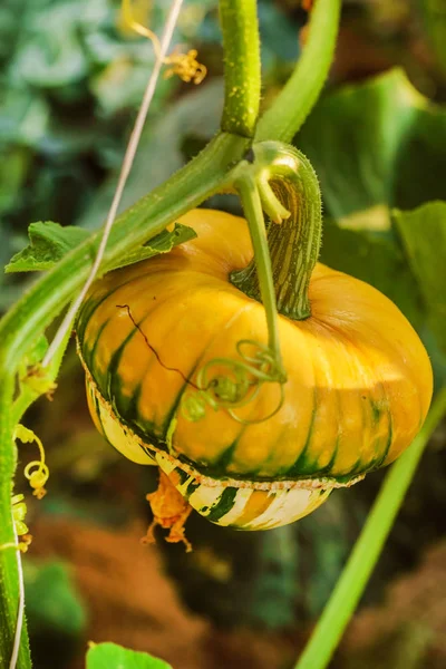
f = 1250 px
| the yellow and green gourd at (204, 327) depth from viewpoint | 604 mm |
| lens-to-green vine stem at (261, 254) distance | 576 mm |
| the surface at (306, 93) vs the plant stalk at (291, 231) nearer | The plant stalk at (291, 231) |
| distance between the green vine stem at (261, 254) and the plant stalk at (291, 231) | 77 mm |
